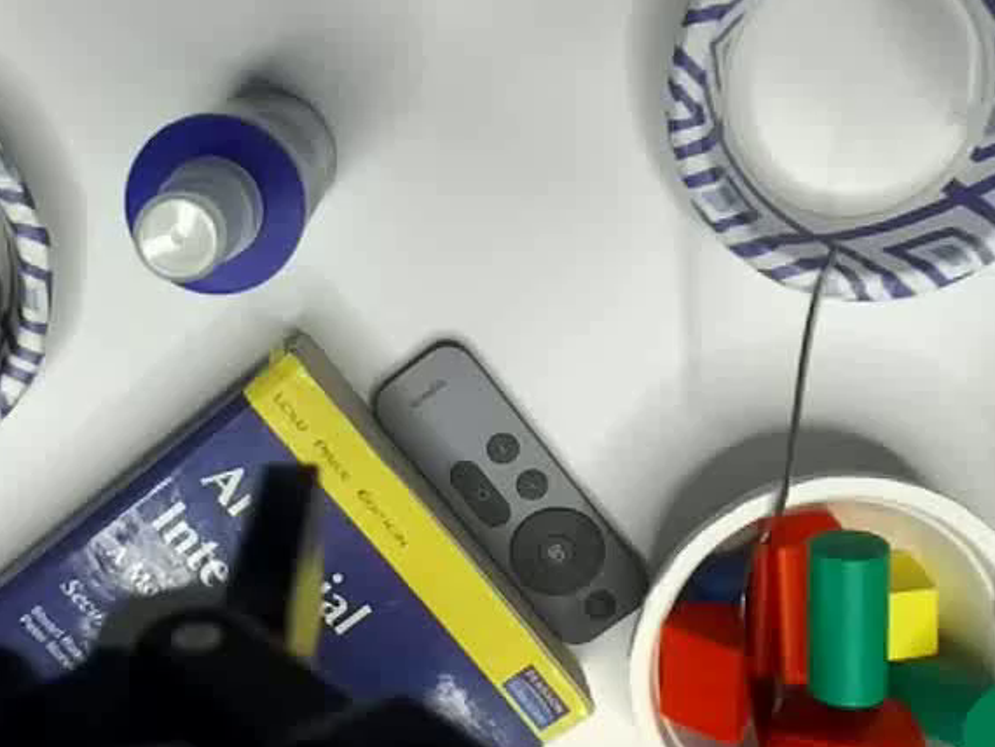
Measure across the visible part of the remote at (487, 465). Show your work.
Actual size ≈ 14.0 cm
Opposite edges: (407, 366), (615, 622)
Apparent size = √((615 - 407)² + (622 - 366)²) = 330 px
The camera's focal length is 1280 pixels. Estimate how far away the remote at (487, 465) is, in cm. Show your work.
Distance from the camera = focal length · actual size / apparent size = 1280 · 14.0 / 330 = 54.3 cm
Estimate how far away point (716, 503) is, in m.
0.527
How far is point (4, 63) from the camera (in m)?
0.485
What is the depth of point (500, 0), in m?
0.475
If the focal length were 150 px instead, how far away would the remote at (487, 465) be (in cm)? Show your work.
Distance from the camera = focal length · actual size / apparent size = 150 · 14.0 / 330 = 6.4 cm
